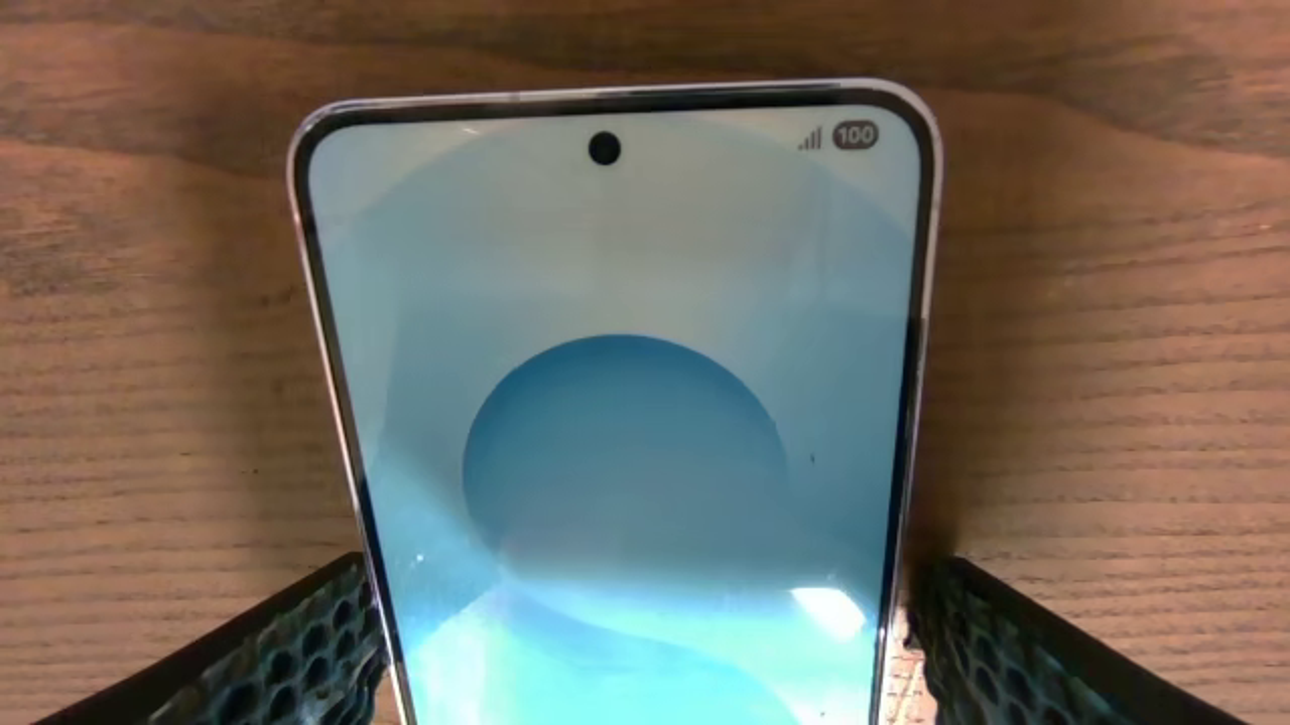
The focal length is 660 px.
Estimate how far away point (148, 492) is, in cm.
9.2
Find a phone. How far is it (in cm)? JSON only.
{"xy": [619, 262], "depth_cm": 7.6}
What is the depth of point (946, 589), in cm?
8.7
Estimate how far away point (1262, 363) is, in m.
0.084
